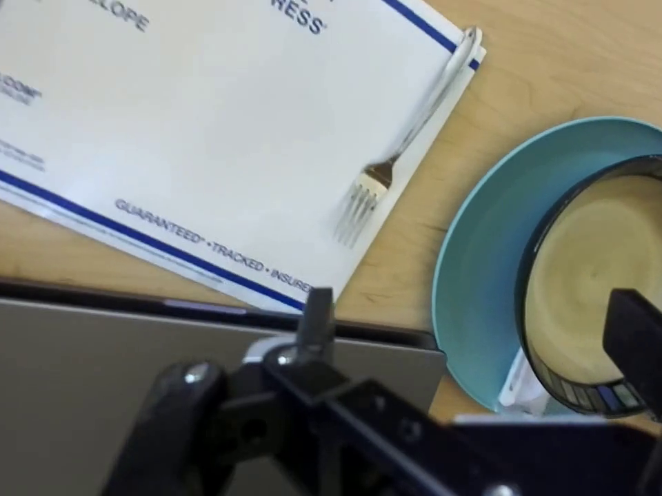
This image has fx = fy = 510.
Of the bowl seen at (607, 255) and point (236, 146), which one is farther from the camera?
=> The bowl seen at (607, 255) sits farther back.
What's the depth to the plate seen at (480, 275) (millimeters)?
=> I'd estimate 403 mm.
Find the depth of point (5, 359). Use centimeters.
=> The camera is 32 cm from point (5, 359).
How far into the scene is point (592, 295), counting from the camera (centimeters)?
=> Estimated at 41 cm.
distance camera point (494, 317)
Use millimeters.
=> About 418 mm from the camera.
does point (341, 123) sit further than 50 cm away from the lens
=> no
